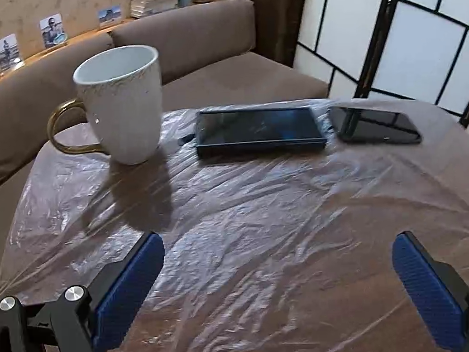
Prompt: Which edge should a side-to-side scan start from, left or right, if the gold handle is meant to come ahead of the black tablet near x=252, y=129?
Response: left

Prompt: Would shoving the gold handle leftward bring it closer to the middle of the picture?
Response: no

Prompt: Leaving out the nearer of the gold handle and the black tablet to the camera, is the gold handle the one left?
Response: no

